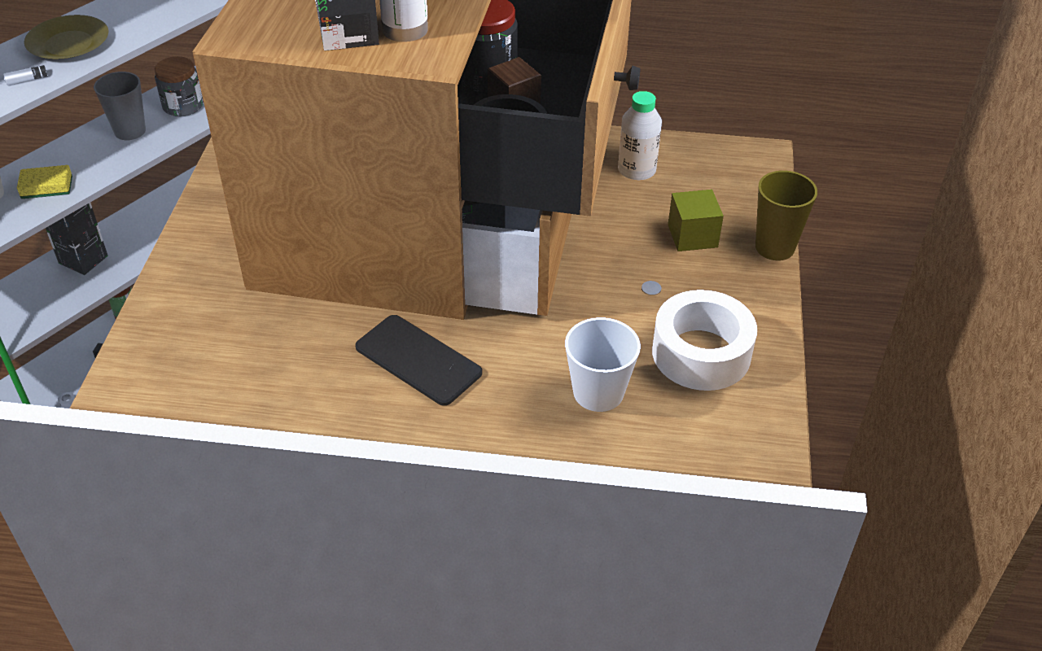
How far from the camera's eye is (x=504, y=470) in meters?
1.041

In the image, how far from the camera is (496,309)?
1413 mm

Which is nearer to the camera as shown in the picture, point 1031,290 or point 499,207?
point 1031,290

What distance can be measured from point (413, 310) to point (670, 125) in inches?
78.46

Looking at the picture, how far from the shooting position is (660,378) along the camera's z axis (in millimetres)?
1337

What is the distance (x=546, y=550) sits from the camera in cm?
111.7

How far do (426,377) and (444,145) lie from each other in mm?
270

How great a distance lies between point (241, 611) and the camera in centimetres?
127.6

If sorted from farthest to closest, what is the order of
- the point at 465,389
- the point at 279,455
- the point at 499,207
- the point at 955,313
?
the point at 955,313 > the point at 499,207 > the point at 465,389 > the point at 279,455

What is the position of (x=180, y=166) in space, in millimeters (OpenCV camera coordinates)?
(-904, -422, 3099)

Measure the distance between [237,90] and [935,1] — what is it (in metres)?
3.086

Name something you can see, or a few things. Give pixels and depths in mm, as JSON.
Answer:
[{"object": "coin", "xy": [651, 288], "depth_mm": 1438}]

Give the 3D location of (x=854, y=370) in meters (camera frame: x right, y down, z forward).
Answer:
(0.744, 0.101, 2.606)

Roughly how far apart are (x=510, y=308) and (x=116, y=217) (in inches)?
58.04

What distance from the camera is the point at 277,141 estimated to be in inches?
49.46

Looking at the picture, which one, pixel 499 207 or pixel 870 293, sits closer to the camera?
pixel 499 207

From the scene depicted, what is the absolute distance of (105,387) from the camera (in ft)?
4.331

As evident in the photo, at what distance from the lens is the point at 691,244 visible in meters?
1.484
